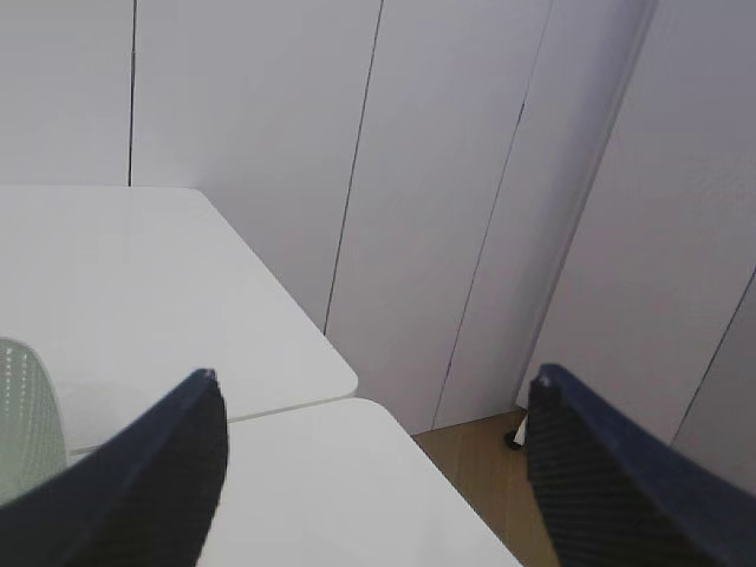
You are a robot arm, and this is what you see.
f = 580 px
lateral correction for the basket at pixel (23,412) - left
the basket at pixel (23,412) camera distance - 0.370 meters
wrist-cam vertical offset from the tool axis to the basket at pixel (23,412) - 0.168 meters down
